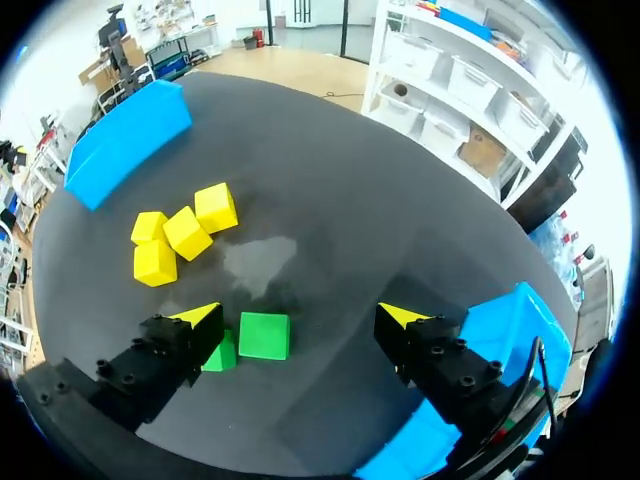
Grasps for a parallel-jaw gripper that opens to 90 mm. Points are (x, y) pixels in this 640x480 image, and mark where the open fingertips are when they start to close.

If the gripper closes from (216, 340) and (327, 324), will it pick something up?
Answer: No

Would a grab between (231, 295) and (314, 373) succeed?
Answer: Yes

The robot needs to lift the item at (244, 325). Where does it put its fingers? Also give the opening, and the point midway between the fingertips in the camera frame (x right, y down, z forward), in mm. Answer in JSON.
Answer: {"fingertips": [[241, 306], [299, 365]], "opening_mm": 60, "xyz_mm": [-28, 72, 135]}

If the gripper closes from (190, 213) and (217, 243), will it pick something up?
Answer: Yes

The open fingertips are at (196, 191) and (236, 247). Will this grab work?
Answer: Yes

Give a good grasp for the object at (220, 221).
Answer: [[193, 202], [220, 244]]

